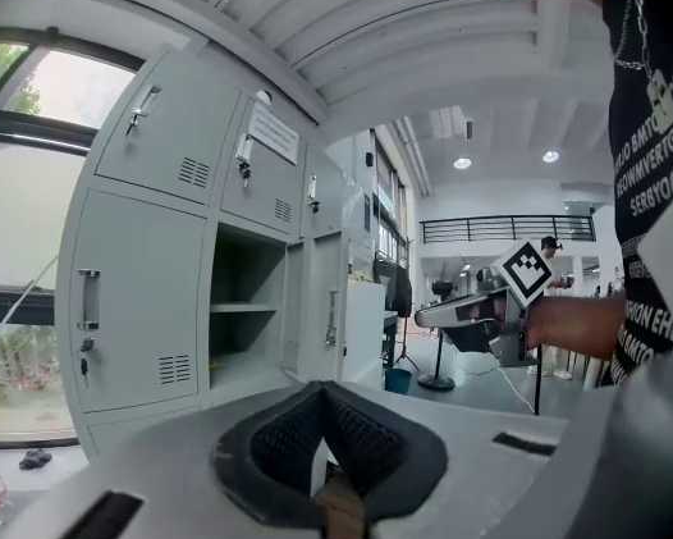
Does the camera see point (221, 201) from a shorter distance than point (389, 348)?
1: No
2: Yes
2
At what distance from the camera does point (371, 173) appear?
1: 0.51 m
2: 0.88 m
3: 2.70 m
4: 1.55 m
3
How far is point (221, 201) from point (384, 131)?
1: 9.32 m
2: 17.11 m
3: 2.76 m
4: 5.07 m
4
How much further from the camera does point (384, 131) appear to be than point (361, 154)?
1: 1.68 m
2: 1.17 m
1
Point (367, 342) — depth?
1: 0.67 m
2: 1.06 m
2
I'd like the distance from the camera to point (200, 252).
1: 0.27 m
2: 0.38 m
3: 0.19 m
4: 0.13 m
2
